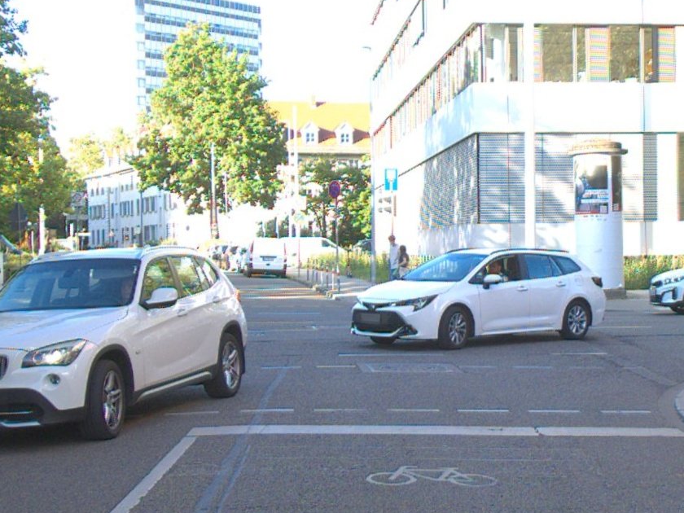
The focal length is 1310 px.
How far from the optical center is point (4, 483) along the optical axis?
9.27 m

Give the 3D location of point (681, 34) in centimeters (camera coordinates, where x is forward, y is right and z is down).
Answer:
(4724, 1241, -772)

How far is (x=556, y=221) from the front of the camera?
46.9 metres

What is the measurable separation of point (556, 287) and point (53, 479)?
12.7 m

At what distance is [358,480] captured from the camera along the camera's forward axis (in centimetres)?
881

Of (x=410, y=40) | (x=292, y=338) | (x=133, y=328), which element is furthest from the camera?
(x=410, y=40)

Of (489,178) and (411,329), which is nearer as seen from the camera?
(411,329)

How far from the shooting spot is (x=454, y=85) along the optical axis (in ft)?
174

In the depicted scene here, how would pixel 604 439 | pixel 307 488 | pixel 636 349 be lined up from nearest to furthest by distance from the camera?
pixel 307 488 → pixel 604 439 → pixel 636 349

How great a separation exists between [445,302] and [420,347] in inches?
32.5

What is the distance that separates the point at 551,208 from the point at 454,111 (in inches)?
258

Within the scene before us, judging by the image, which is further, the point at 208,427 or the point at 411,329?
the point at 411,329

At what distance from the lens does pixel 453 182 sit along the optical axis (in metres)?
53.0

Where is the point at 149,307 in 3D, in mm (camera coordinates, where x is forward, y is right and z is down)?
(12159, -1746, 443)

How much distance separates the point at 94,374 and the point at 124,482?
82.6 inches

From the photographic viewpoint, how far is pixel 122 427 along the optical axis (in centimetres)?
1135

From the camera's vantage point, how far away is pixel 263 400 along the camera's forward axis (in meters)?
13.5

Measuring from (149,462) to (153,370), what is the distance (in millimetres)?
2231

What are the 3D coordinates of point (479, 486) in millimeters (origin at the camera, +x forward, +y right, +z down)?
(8646, 909, 1448)

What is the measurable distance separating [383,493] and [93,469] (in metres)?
2.37

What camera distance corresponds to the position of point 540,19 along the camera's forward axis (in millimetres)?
46821

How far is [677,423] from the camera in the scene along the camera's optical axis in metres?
11.8

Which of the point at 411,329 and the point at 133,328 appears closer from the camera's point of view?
the point at 133,328
